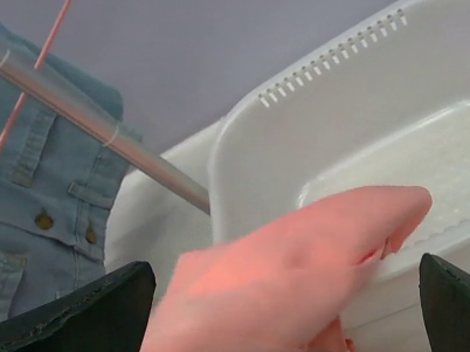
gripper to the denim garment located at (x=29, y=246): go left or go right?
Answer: Left.
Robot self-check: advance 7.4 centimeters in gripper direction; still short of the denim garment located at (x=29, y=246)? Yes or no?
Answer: Yes.
